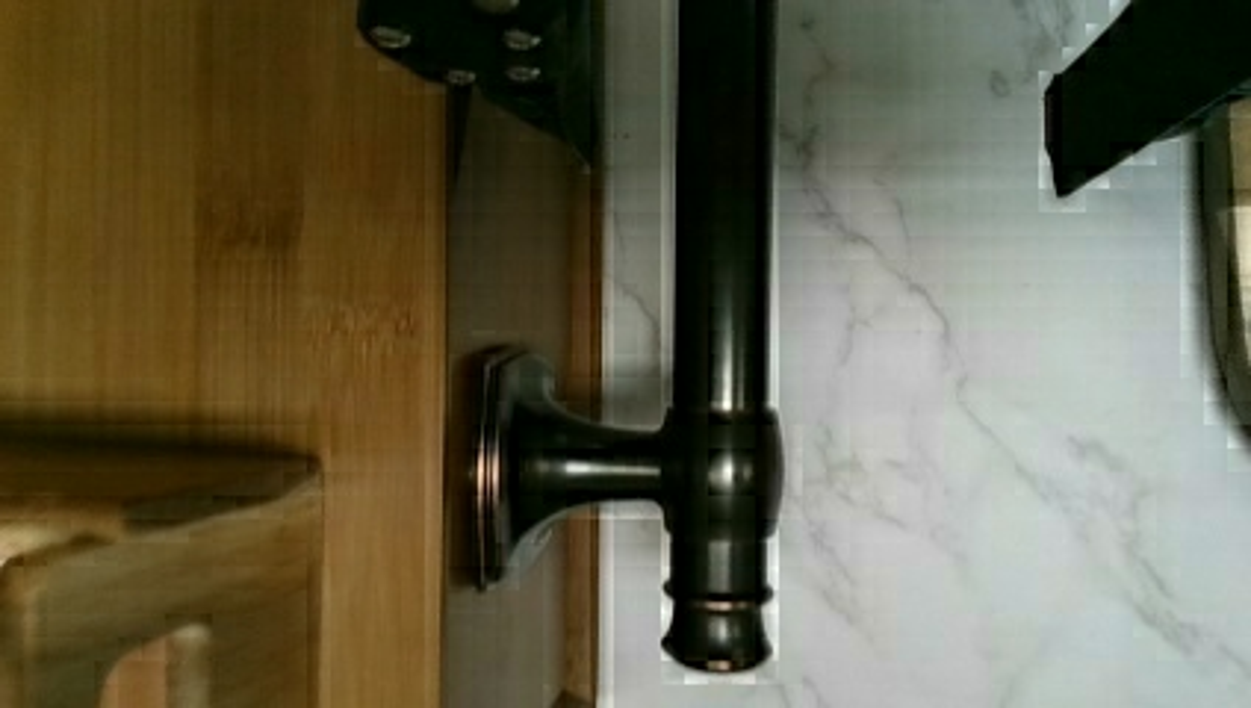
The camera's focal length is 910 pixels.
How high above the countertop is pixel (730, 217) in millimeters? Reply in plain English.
Pixel (730, 217) is 83 millimetres above the countertop.
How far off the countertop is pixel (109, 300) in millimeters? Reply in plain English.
Measured up from the countertop, pixel (109, 300) is at 129 millimetres.
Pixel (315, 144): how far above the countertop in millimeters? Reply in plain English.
Relative to the countertop, the height of pixel (315, 144) is 130 millimetres.
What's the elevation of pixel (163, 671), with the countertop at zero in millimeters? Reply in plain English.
Pixel (163, 671) is 168 millimetres above the countertop.
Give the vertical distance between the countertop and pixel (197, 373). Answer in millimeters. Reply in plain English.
Pixel (197, 373) is 129 millimetres above the countertop.
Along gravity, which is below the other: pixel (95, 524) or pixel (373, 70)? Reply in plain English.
Of pixel (95, 524) and pixel (373, 70), pixel (373, 70) is lower.
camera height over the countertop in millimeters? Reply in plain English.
The lens's height over the countertop is 278 millimetres.
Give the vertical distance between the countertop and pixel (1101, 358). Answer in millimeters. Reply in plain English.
Measured up from the countertop, pixel (1101, 358) is at 0 millimetres.
